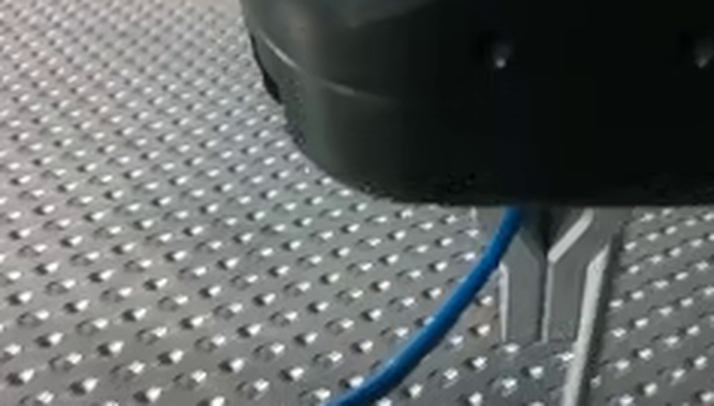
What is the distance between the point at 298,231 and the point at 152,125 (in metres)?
0.123

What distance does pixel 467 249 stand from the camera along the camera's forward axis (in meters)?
0.383

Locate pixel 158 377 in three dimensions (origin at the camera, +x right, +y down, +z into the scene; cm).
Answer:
(-6.3, 5.6, 30.2)

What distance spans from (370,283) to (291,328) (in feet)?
0.140

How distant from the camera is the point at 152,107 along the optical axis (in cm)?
49.2

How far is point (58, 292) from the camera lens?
0.346 m

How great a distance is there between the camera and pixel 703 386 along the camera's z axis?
308mm

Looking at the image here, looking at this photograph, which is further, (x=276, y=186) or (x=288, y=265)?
(x=276, y=186)

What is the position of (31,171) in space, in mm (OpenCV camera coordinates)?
(-139, -13, 423)

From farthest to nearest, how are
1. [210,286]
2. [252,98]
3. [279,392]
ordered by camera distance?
[252,98] → [210,286] → [279,392]

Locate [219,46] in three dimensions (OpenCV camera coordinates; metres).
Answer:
(-0.081, -0.093, 0.578)

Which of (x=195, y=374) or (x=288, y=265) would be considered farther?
(x=288, y=265)

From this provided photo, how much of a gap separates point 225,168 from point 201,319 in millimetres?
119

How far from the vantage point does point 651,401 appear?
30.0 centimetres

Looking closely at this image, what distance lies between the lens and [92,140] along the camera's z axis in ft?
1.503

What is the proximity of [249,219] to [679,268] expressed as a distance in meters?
0.184

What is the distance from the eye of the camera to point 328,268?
36.4 cm

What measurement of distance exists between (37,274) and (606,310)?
0.215 metres

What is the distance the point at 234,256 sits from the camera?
0.369 m

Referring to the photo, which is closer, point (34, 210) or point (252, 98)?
point (34, 210)

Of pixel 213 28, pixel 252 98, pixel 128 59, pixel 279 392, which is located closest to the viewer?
pixel 279 392

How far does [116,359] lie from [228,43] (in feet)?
1.016

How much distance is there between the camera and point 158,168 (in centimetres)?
43.5
